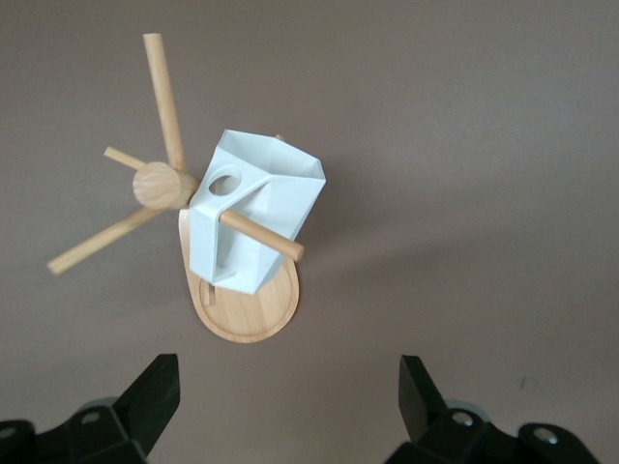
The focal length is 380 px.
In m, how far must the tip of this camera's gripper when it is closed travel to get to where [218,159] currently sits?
0.141

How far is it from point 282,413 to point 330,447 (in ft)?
0.277

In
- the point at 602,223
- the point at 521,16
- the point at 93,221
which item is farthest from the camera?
the point at 602,223

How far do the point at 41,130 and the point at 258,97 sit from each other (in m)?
0.269

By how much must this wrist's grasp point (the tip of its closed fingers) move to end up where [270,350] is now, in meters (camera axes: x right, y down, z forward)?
(-0.046, 0.091, 0.337)

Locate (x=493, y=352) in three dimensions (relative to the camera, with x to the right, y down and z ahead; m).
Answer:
(0.260, 0.167, 0.535)

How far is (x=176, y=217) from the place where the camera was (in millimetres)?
479

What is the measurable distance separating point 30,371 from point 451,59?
682 mm

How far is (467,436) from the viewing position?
97mm

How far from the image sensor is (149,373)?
0.431 ft

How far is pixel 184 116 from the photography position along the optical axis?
1.545 ft

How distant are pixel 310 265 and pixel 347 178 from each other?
125 mm

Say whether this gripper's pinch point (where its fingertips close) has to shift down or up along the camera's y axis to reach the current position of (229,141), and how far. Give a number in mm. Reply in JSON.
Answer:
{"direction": "up", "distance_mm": 127}

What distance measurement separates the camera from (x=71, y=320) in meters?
0.473

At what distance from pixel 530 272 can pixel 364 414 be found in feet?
1.020

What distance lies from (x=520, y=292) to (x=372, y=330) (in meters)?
0.222

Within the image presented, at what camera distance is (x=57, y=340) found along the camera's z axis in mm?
473

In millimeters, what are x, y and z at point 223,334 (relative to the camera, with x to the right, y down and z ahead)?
(-115, 128, 484)

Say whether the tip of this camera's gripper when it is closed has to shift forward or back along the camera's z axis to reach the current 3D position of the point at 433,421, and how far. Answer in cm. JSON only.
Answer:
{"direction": "back", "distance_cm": 5.3}

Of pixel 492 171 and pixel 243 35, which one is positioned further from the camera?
pixel 492 171

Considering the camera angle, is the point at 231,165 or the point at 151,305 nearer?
the point at 231,165

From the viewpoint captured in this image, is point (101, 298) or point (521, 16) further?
point (521, 16)

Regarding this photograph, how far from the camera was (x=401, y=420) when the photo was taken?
52.7 centimetres

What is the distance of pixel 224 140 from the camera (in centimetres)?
25.8

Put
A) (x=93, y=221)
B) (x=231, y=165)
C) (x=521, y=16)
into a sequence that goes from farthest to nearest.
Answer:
(x=521, y=16) → (x=93, y=221) → (x=231, y=165)

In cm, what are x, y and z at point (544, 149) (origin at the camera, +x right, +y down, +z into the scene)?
(32.5, -12.2, 52.3)

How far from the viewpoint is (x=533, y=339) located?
540 millimetres
